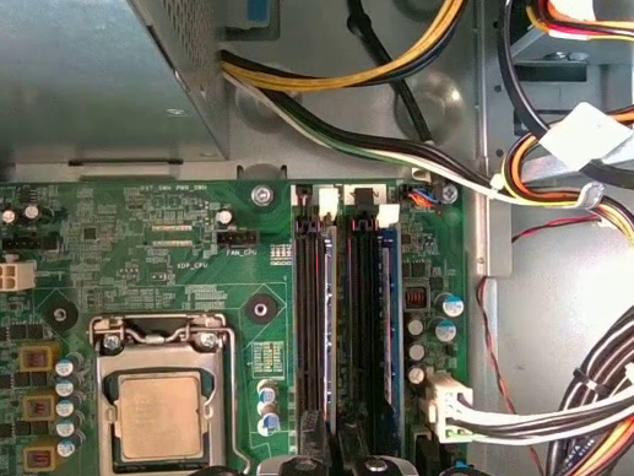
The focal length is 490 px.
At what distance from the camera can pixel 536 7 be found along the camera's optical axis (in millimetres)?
154

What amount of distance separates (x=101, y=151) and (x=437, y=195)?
124mm

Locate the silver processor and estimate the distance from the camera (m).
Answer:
[160, 416], 0.177 m

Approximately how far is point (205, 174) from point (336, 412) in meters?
0.10

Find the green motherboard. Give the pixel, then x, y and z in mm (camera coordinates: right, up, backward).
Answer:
(157, 248), at (-61, -4, -183)

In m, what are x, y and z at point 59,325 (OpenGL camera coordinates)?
(-0.097, -0.033, -0.179)

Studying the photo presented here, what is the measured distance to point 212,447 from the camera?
7.07 inches

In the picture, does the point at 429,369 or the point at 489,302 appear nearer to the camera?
the point at 429,369

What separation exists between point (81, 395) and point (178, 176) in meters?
0.09

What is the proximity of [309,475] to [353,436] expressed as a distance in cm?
3.5

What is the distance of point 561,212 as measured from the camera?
211 millimetres

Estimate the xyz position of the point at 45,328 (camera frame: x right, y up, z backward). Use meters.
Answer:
(-0.102, -0.034, -0.179)

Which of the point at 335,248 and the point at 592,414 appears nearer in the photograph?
the point at 592,414

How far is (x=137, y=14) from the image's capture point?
66 mm

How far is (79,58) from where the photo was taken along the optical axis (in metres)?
0.08

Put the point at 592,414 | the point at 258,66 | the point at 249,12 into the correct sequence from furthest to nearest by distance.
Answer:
the point at 249,12 > the point at 258,66 > the point at 592,414

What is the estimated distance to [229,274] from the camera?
18.6 centimetres

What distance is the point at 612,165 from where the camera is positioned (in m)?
0.13

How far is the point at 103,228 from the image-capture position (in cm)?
18.1
